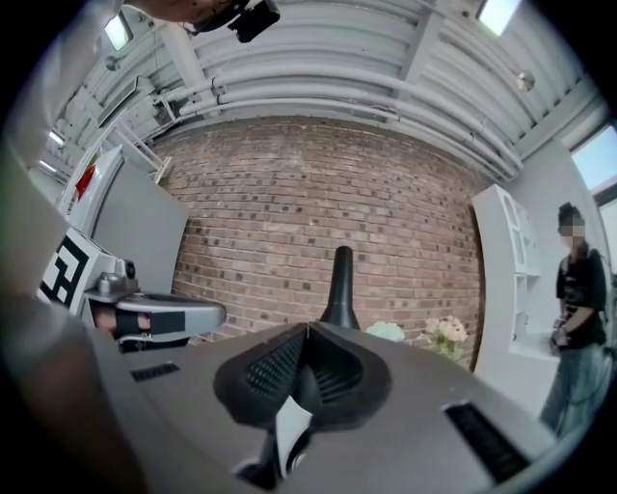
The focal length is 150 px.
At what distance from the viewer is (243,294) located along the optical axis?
0.697 metres

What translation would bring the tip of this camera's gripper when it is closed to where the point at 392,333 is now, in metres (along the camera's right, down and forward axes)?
(0.302, 0.252, 0.326)

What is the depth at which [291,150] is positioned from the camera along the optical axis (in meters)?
0.920

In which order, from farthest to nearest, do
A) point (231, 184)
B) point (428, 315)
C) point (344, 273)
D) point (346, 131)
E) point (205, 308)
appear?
point (346, 131)
point (231, 184)
point (428, 315)
point (344, 273)
point (205, 308)

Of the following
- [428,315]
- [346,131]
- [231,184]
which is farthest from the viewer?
[346,131]

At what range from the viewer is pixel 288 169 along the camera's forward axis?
876 mm

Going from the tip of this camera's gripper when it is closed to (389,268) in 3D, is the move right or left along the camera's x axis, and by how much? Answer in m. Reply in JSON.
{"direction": "right", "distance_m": 0.445}

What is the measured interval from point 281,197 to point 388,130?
1201 millimetres

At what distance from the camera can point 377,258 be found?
2.446 feet

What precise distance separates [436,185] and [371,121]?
2.715ft

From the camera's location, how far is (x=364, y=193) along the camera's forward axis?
841 millimetres

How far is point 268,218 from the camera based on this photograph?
79.2cm

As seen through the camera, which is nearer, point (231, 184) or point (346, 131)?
point (231, 184)

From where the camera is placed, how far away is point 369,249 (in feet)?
2.482

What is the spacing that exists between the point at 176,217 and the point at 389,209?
124.3 centimetres

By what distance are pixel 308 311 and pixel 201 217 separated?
84.8cm

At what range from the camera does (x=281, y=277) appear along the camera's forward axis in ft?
2.366

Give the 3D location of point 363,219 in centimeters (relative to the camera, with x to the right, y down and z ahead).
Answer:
(31.1, -15.9, 79.7)

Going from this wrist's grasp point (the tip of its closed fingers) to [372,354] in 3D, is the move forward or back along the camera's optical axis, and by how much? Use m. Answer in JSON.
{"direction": "back", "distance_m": 0.051}

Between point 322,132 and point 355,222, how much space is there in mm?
805

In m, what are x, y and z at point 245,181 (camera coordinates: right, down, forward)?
(-0.415, -0.422, 0.849)

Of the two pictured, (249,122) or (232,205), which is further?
(249,122)

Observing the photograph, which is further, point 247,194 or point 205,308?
point 247,194

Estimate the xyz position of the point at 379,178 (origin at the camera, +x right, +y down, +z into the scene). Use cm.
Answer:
(47.0, -46.8, 87.5)

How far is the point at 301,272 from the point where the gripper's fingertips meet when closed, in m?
0.627

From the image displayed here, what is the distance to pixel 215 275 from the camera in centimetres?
71.4

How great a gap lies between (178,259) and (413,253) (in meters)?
1.427
